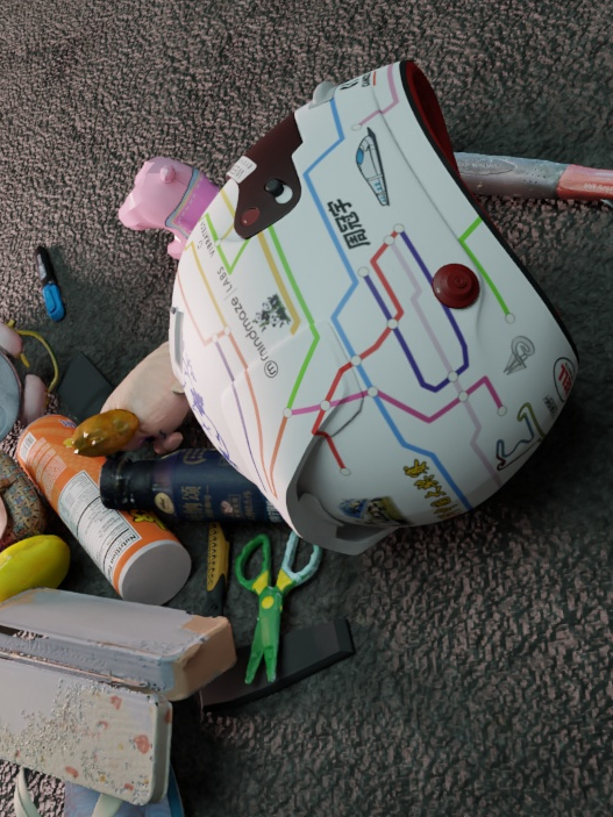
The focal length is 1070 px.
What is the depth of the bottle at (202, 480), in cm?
81.1
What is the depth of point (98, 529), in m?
0.868
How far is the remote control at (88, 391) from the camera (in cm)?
100.0
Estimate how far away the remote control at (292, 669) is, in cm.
75.3
